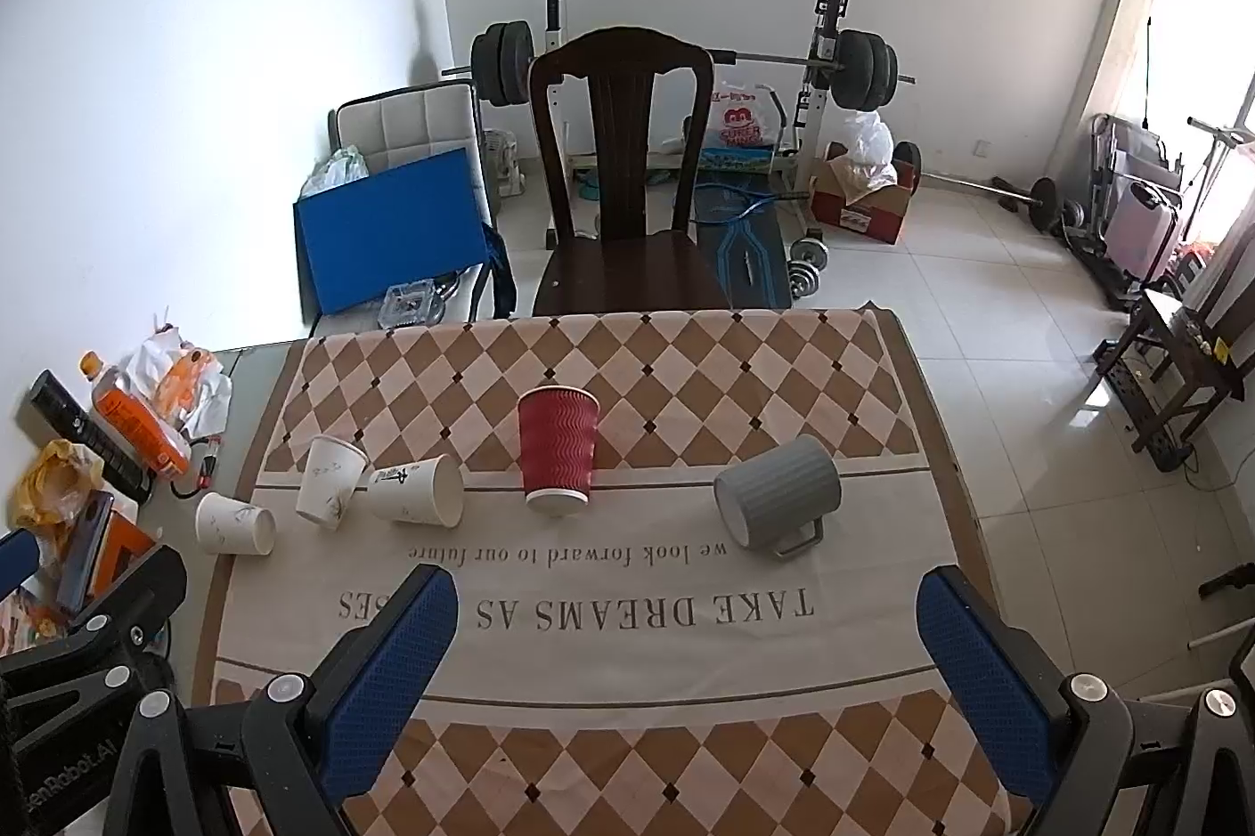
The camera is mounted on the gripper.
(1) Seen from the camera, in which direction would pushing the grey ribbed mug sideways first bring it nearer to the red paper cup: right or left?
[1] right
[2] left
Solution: 2
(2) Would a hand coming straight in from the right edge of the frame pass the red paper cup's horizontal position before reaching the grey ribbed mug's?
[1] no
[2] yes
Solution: 1
